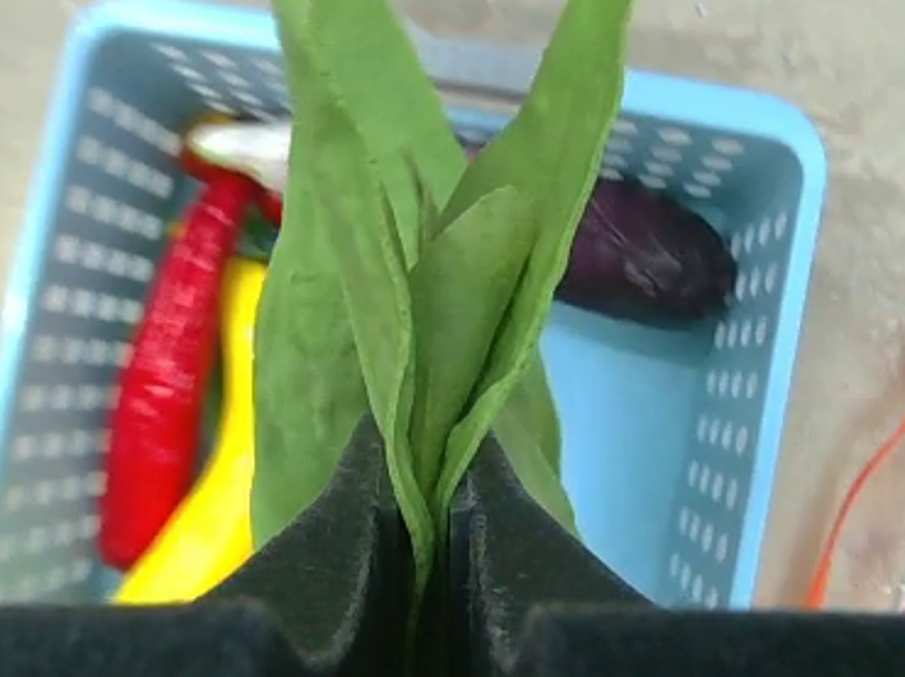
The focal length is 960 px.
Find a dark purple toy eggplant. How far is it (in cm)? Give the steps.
Position in the image: (649, 260)
Endpoints: (635, 319), (674, 201)
Span in pixels = sqrt((674 - 635)^2 + (319 - 201)^2) = 124 px
Real span ≈ 3.8 cm
Distance from the camera = focal length * real span / span in pixels = 960 * 3.8 / 124 = 29.4 cm
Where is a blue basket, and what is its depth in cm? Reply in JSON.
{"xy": [671, 416], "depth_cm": 32.5}
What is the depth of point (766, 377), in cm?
24.7
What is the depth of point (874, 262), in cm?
32.4
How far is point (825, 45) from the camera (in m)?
0.33
